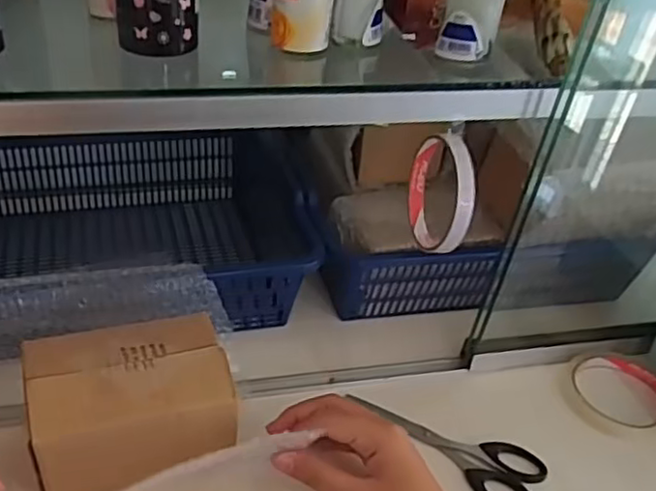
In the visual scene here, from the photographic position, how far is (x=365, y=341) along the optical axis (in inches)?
23.06

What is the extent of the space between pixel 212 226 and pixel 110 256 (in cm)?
11.6

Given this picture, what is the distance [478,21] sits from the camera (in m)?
0.45

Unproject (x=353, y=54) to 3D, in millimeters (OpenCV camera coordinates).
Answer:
(17, -133, 472)

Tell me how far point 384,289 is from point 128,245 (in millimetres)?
273

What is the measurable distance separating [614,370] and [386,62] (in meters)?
0.33

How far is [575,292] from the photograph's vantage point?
66.0 centimetres

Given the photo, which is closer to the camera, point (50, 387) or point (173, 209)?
point (50, 387)

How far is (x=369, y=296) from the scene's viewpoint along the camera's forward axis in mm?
599

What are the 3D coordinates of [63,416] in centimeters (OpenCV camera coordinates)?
(-16.2, 10.5, 38.2)

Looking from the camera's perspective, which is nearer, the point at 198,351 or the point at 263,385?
the point at 198,351

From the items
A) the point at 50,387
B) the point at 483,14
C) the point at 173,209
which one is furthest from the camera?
the point at 173,209

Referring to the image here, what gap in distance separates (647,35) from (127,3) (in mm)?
2154

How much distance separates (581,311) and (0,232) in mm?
600

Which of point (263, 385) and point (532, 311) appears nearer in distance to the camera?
point (263, 385)

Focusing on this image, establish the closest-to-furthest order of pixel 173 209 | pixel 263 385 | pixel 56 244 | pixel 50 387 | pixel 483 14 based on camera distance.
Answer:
pixel 50 387 < pixel 483 14 < pixel 263 385 < pixel 56 244 < pixel 173 209

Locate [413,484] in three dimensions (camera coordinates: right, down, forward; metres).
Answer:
(0.053, 0.149, 0.406)

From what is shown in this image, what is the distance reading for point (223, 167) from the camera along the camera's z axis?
74.8cm

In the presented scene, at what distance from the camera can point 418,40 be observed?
0.48m

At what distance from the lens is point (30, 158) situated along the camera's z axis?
0.69 metres

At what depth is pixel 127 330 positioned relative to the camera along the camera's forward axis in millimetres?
436

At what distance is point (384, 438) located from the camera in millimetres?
417

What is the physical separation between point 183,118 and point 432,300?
0.28 metres
